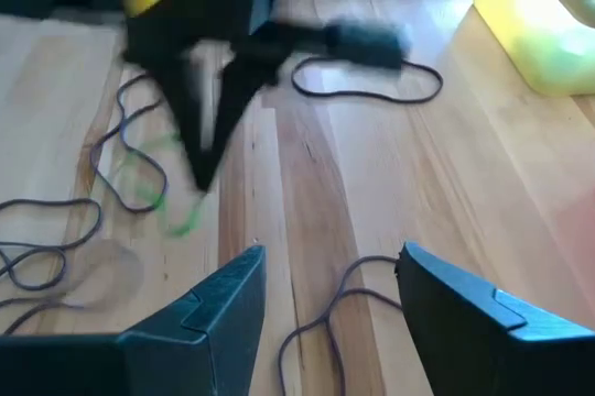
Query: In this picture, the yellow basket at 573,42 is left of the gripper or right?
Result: right
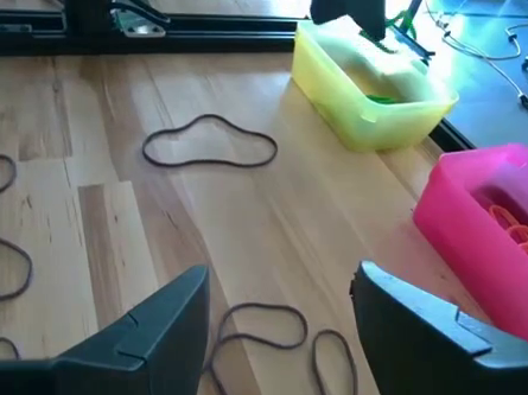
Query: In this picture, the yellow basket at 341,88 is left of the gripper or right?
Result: right
